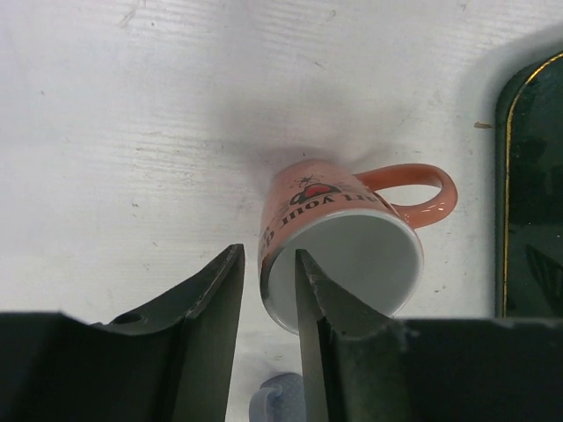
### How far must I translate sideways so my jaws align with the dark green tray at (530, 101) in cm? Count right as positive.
15.1

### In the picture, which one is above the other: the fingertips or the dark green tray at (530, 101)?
the dark green tray at (530, 101)

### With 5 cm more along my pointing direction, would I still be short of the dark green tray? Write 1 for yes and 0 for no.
1

